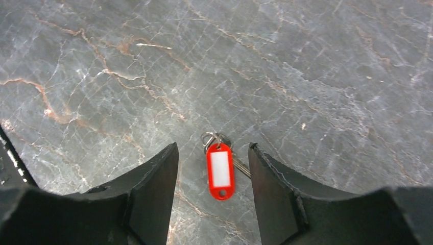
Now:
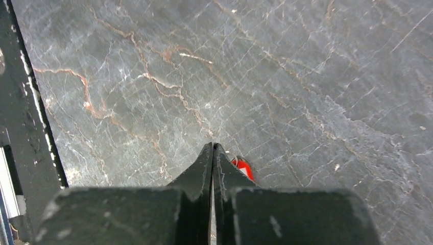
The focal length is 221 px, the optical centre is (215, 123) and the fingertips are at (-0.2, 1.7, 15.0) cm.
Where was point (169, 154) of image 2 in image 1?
[145, 145]
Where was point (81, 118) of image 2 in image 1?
[45, 127]
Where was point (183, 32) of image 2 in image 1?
[135, 22]
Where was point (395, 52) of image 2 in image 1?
[337, 13]
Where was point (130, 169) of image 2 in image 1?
[108, 168]
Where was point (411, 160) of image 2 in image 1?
[363, 107]
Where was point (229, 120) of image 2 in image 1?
[197, 101]
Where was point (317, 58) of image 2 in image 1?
[269, 28]
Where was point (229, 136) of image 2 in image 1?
[200, 116]
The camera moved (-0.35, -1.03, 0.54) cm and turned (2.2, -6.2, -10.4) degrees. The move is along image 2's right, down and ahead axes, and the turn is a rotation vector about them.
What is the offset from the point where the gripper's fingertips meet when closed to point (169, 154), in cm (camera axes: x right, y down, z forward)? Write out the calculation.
Same point in image 1: (145, 145)
Lens distortion: small
With the camera's turn undone = (145, 145) rotated by (-2.2, 6.2, 10.4) degrees = (167, 142)
Parallax in y = 142 - 154 = -12 px
Pixels from centre = 142 - 123 = 19 px
Depth = (focal length * move down - pixels from centre * move ahead) / parallax = (221 * (-1.03) - 19 * 0.54) / (-12) = (-227.63 - 10.26) / (-12) = -237.89 / (-12) = 19.8 cm
Right of the camera = (x - centre x) * depth / focal length = (169 - 215) * 19.8 / 221 = -4.1 cm
Down from the camera = (y - centre y) * depth / focal length = (154 - 123) * 19.8 / 221 = 2.8 cm
From the fingertips = (right, down, depth) - fingertips = (-4.1, 2.8, 19.8) - (-0.2, 1.7, 15.0) = (-3.9, 1.1, 4.8) cm
Would closing now pinch that exact spot? no
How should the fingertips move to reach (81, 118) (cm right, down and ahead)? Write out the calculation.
Same point in image 1: (45, 127)
Lens distortion: small
With the camera's turn undone = (45, 127) rotated by (-2.2, 6.2, 10.4) degrees = (81, 108)
Parallax in y = 108 - 118 = -10 px
Pixels from centre = 108 - 123 = -15 px
Depth = (focal length * move down - pixels from centre * move ahead) / parallax = (221 * (-1.03) - (-15) * 0.54) / (-10) = (-227.63 - (-8.1)) / (-10) = -219.53 / (-10) = 22.0 cm
Right of the camera = (x - centre x) * depth / focal length = (81 - 215) * 22.0 / 221 = -13.3 cm
Down from the camera = (y - centre y) * depth / focal length = (118 - 123) * 22.0 / 221 = -0.5 cm
From the fingertips = (right, down, depth) - fingertips = (-13.3, -0.5, 22.0) - (-0.2, 1.7, 15.0) = (-13.1, -2.2, 7.0) cm
Would closing now pinch that exact spot? no
